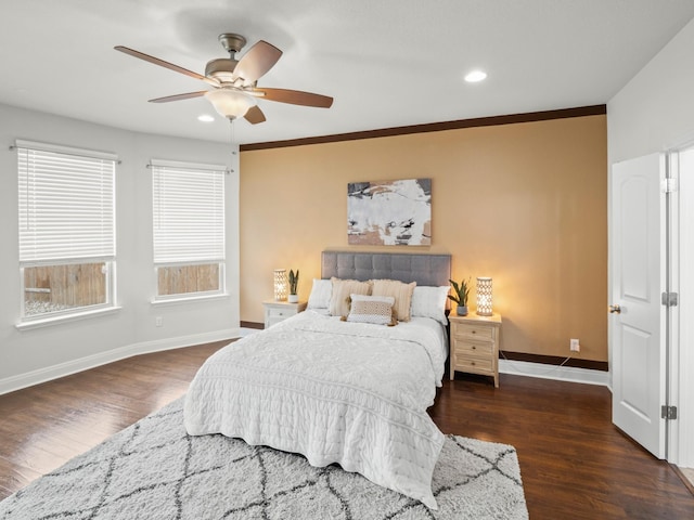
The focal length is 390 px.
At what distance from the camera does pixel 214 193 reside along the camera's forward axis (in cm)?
522

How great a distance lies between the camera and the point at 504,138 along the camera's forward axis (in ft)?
13.2

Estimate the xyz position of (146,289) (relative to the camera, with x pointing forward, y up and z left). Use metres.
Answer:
(4.81, -0.37, 2.50)

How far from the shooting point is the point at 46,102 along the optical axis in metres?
3.59

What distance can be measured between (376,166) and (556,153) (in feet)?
6.22

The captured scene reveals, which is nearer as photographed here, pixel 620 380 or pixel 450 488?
pixel 450 488

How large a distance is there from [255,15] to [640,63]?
269 cm

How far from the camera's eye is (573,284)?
12.6ft

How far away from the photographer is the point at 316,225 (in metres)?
4.96

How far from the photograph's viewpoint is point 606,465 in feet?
7.94

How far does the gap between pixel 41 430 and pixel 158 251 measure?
243 centimetres

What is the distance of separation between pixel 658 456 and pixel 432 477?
1513 millimetres

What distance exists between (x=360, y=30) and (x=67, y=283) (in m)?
3.99

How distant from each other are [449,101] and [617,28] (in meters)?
1.43

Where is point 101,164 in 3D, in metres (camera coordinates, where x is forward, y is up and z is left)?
(4.40, 1.10, 2.80)

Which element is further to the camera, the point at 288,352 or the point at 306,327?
the point at 306,327

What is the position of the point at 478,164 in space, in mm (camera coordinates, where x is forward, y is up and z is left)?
(4148, 1033, -1419)

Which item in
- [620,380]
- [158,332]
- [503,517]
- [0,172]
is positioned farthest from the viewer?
[158,332]

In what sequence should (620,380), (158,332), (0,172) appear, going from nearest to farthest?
(620,380) → (0,172) → (158,332)

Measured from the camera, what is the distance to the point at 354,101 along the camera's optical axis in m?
3.57

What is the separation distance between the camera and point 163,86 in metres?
3.21

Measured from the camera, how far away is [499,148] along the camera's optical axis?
13.3 feet

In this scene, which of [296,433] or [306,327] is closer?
[296,433]
